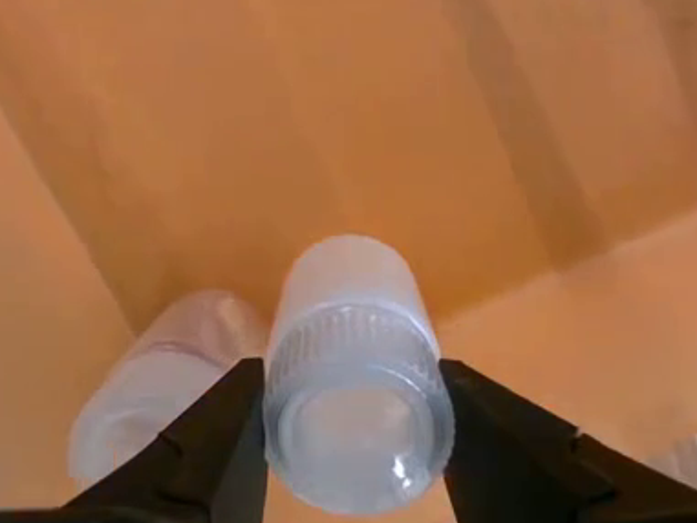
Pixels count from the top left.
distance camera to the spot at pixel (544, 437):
7.4 cm.
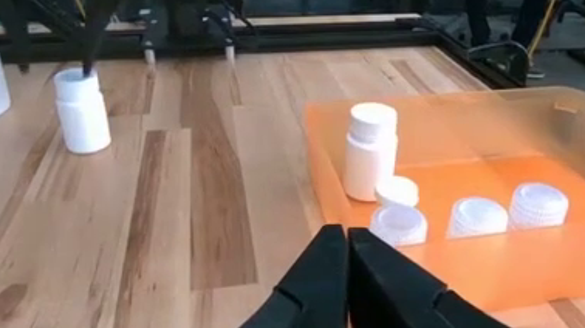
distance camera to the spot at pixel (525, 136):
45.9 cm.
